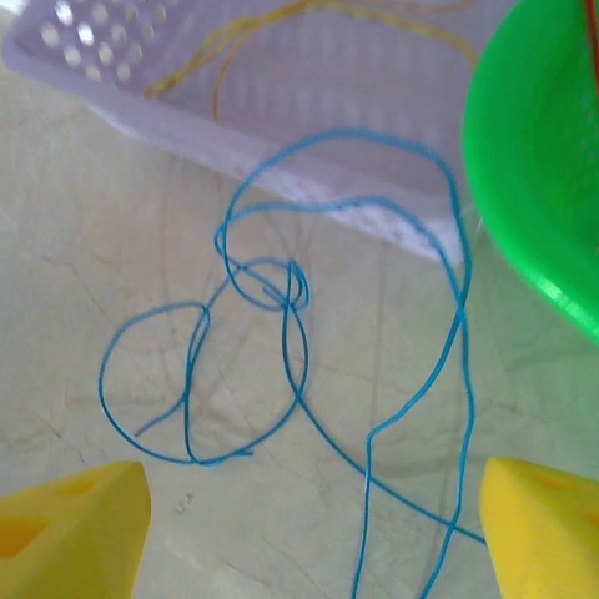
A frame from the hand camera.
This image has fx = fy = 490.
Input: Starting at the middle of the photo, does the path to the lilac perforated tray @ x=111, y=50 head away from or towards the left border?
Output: towards
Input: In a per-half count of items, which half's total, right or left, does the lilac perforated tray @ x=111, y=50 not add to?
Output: right
